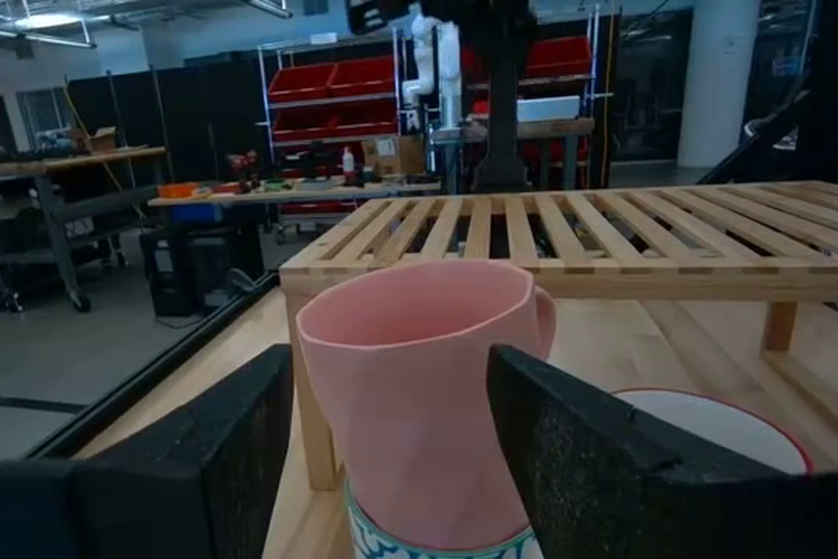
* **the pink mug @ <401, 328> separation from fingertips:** 4.2 in
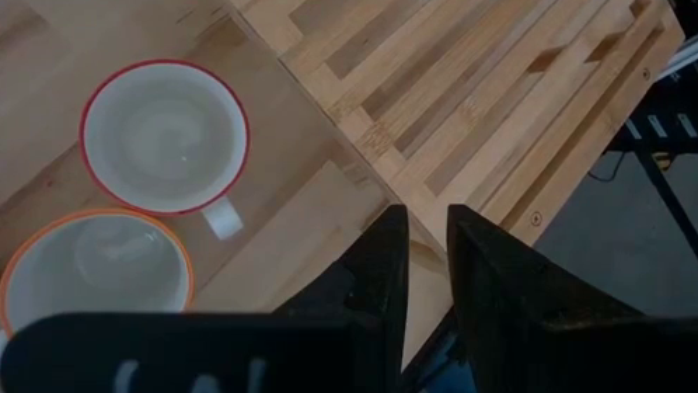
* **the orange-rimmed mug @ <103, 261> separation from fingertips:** 12.0 in
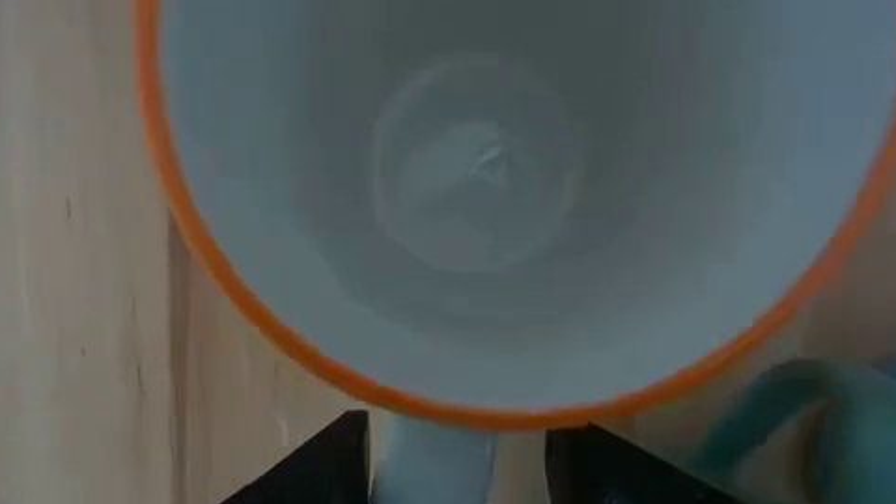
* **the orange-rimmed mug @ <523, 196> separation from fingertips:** 2.1 in
